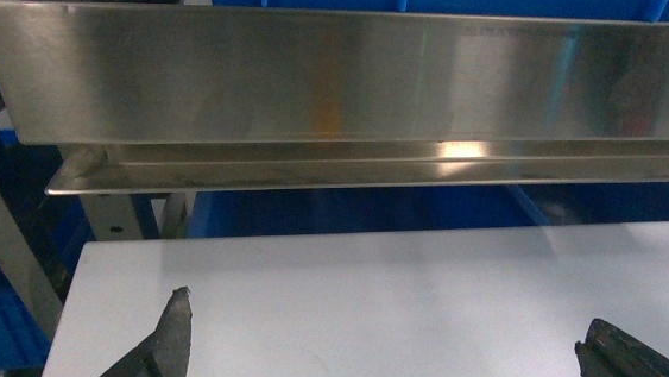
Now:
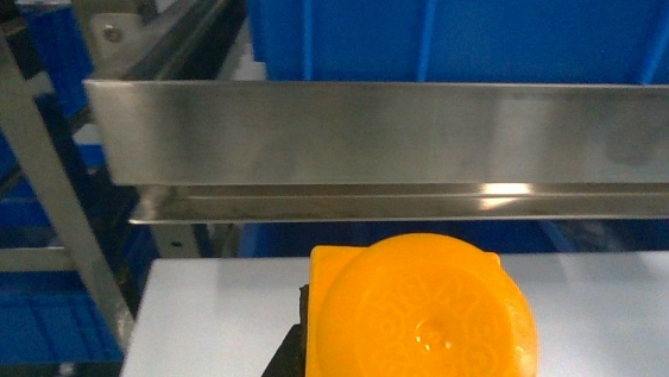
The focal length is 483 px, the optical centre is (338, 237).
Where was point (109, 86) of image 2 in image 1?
[3, 7]
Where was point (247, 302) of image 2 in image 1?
[198, 289]
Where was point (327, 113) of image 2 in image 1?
[288, 49]
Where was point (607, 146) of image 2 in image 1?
[610, 96]
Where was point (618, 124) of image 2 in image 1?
[623, 69]
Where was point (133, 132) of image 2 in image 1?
[41, 73]
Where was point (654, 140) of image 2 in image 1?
[659, 90]
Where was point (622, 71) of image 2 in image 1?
[629, 6]
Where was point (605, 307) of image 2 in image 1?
[595, 282]
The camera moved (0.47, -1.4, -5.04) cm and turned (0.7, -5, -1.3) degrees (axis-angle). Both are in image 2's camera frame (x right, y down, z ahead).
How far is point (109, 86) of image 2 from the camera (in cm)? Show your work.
Same point in image 1: (3, 7)
Lens distortion: small
Without the rotation = (3, 7) rotated by (-0.7, 5, 1.3) degrees = (68, 20)
Parallax in y = 20 - 86 = -66 px
Pixels from centre = 20 - 237 = -217 px
Depth = (focal length * move down - pixels from centre * move ahead) / parallax = (483 * (-1.4) - (-217) * (-5.04)) / (-66) = (-676.2 - 1093.68) / (-66) = -1769.88 / (-66) = 26.8 cm
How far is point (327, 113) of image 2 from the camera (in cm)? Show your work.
Same point in image 1: (288, 49)
Lens distortion: small
Without the rotation = (288, 49) rotated by (-0.7, 5, 1.3) degrees = (335, 56)
Parallax in y = 56 - 113 = -57 px
Pixels from centre = 56 - 237 = -181 px
Depth = (focal length * move down - pixels from centre * move ahead) / parallax = (483 * (-1.4) - (-181) * (-5.04)) / (-57) = (-676.2 - 912.24) / (-57) = -1588.44 / (-57) = 27.9 cm
